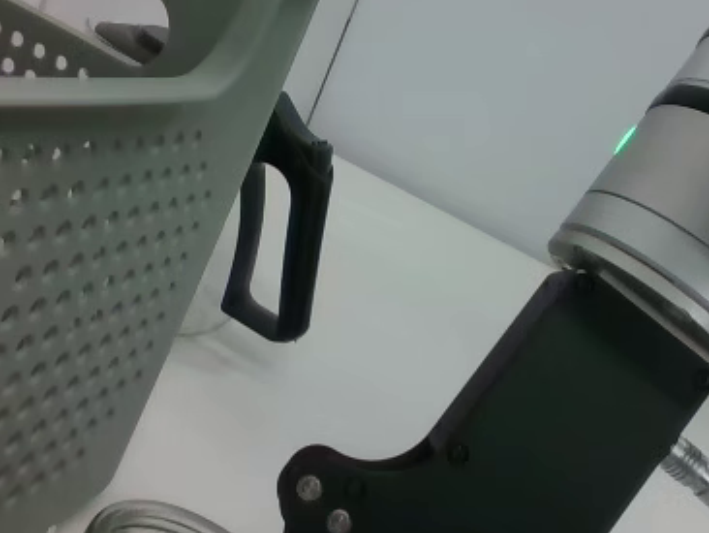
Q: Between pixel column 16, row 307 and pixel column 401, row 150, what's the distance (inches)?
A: My estimate is 28.8 in.
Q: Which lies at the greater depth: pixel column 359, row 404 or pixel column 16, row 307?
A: Pixel column 359, row 404.
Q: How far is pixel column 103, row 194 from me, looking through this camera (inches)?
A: I'd estimate 11.2 in.
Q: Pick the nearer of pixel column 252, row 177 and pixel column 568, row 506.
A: Pretty sure it's pixel column 568, row 506.
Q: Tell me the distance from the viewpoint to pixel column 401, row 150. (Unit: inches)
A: Approximately 38.9 in.
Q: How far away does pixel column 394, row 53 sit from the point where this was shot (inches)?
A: Estimated at 38.7 in.
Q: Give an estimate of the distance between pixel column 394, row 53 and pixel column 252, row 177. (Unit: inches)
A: It comes to 19.2 in.
